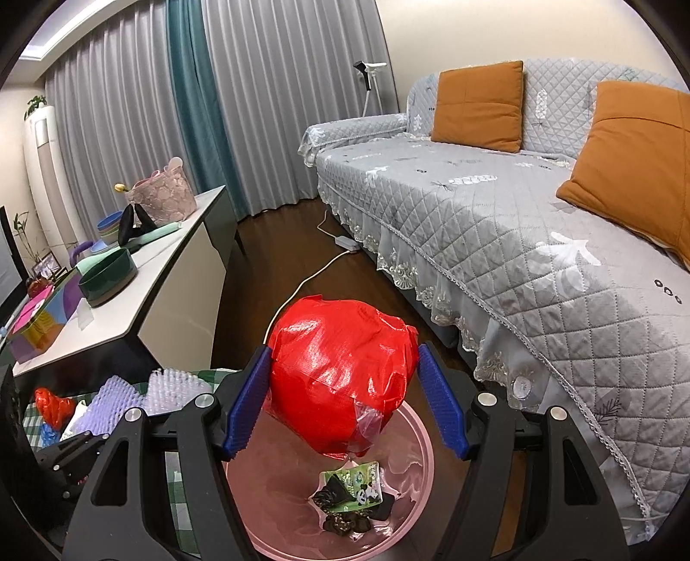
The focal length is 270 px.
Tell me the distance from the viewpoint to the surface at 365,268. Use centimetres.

Looks like 107.0 centimetres.

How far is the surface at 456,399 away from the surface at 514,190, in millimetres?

It comes to 482 millimetres.

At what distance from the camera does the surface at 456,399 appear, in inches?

2.9 inches, roughly.

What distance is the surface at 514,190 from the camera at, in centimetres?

Estimated at 40.2 centimetres.

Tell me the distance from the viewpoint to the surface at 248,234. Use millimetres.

It's roughly 1710 millimetres from the lens.

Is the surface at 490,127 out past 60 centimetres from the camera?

Yes

